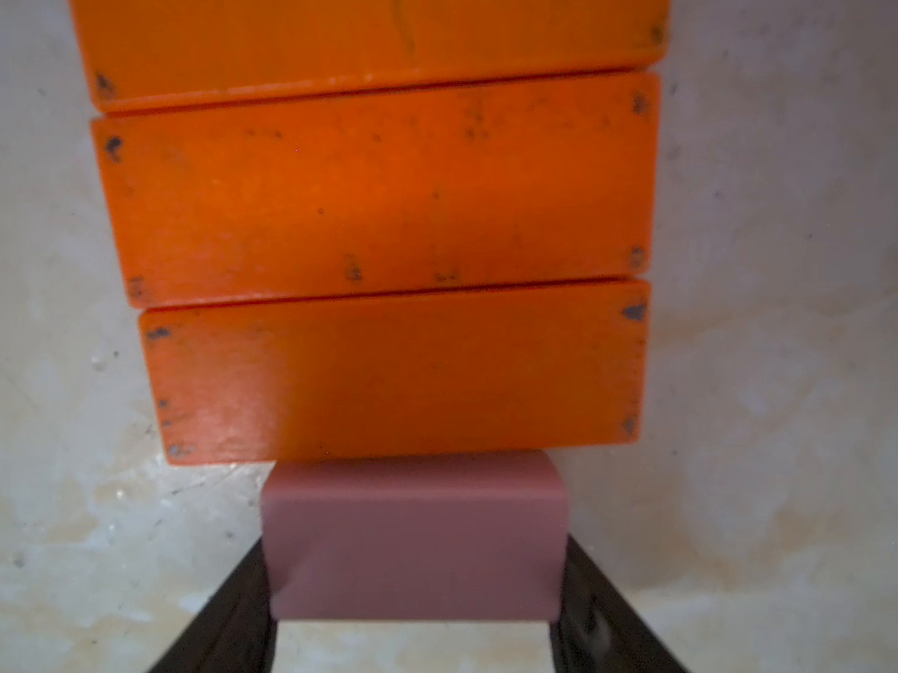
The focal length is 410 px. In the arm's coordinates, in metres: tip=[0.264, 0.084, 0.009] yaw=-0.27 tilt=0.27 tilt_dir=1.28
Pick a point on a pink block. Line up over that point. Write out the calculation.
Pink block: at (415, 538)
Spot straight below the gripper: (402, 562)
Error right in the image ≈ 0.002 m
Error up in the image ≈ 0.016 m
Image right, in the arm's axes = (cos(yaw), sin(yaw)) = (cos(-0.27), sin(-0.27)) = (0.964, -0.267)
Image up, in the arm's axes = (-sin(yaw), cos(yaw)) = (0.267, 0.964)
Move = error right × image right + error up × image up = 0.002 × (0.964, -0.267) + 0.016 × (0.267, 0.964) = (0.006, 0.015) m
Goal = tip + move = (0.264, 0.084) + (0.006, 0.015) = (0.270, 0.099) m
Length of the move = √(0.006² + 0.015²) = 0.016 m
Lined up to begin with (within 0.02 m)? 0.016 < 0.02, so yes
